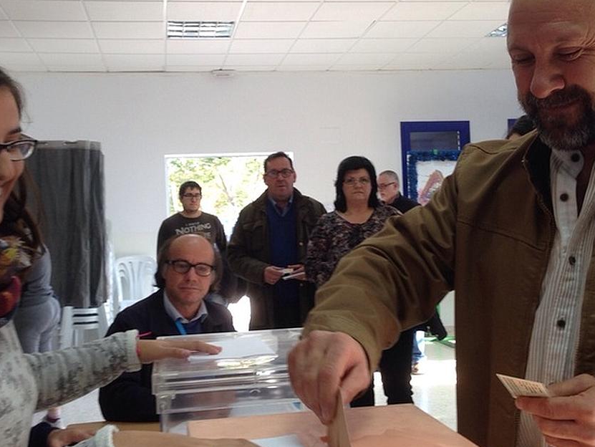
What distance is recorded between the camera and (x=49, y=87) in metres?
6.63

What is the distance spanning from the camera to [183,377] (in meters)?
1.11

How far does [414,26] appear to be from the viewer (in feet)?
18.5

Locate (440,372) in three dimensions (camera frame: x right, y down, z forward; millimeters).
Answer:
(1082, 1122, 5104)

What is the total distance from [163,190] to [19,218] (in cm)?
587

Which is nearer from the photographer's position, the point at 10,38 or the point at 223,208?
the point at 10,38

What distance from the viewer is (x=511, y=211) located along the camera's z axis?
3.41 ft

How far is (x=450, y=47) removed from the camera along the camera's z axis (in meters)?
6.40

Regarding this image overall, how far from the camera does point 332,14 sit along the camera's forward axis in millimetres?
5167

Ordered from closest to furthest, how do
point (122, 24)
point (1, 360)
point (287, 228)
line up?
point (1, 360)
point (287, 228)
point (122, 24)

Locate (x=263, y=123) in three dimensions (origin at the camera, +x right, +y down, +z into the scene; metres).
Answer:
(-0.36, -1.06, 7.05)

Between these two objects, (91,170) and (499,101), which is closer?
(91,170)

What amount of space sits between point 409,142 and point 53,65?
3.74 m

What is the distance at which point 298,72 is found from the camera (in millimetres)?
7087

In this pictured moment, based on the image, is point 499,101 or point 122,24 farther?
point 499,101

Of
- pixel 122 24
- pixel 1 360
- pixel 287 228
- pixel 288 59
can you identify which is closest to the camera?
pixel 1 360

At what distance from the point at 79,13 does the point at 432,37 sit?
10.0ft

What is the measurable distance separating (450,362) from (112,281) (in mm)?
3019

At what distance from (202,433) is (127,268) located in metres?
6.10

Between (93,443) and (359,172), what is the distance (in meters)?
2.91

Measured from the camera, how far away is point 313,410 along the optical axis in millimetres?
795

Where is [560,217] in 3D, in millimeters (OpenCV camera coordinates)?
(384, -9, 980)

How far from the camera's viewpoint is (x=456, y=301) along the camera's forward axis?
1.12 metres
